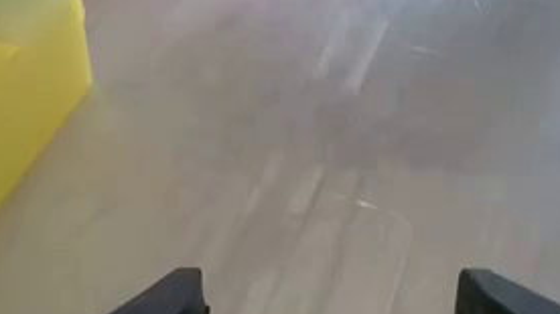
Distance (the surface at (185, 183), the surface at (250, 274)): 6.3 cm
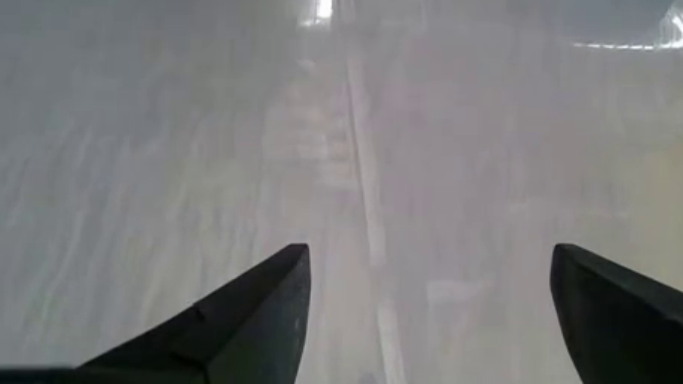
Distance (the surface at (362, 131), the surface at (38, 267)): 14.0 cm
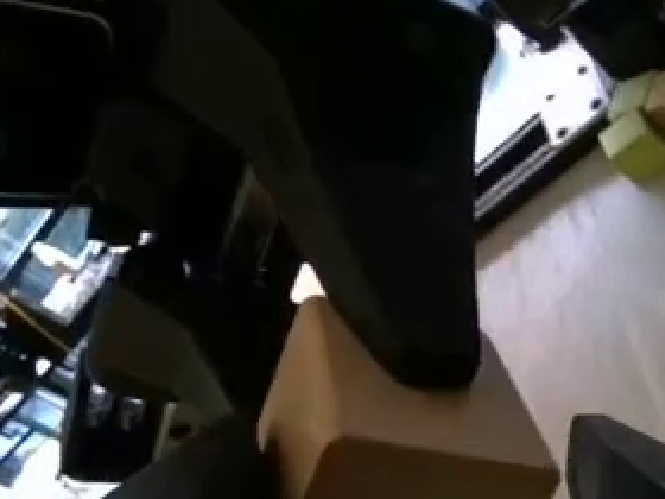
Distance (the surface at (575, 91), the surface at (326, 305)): 53.6 cm
